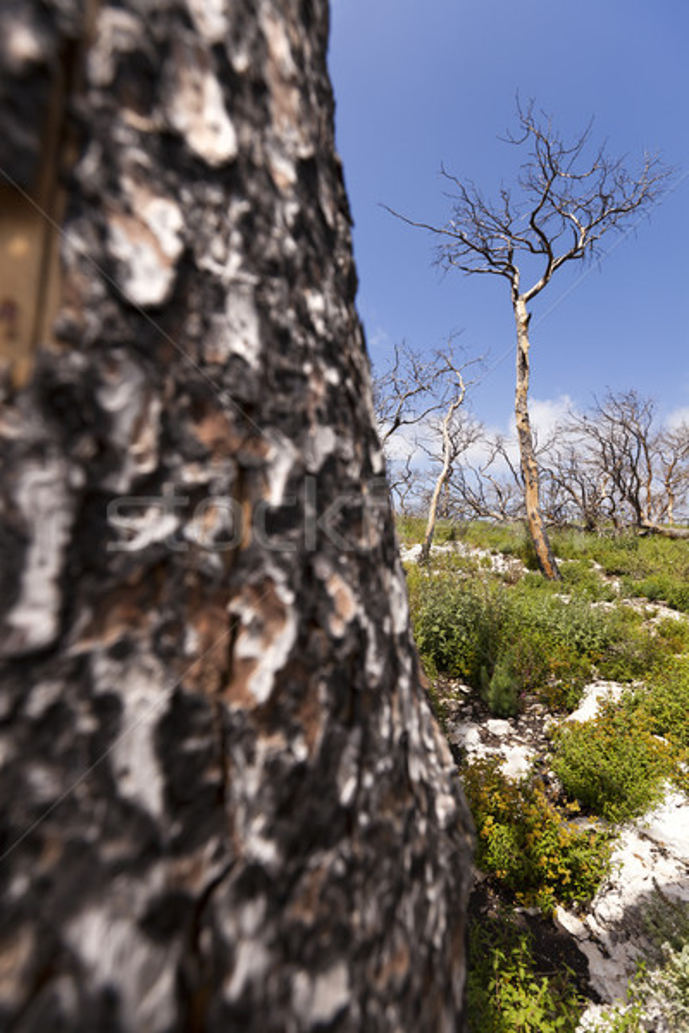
### Work out how far the green shrub at 531,839 is from the camera's viewpoint.
1.52 m

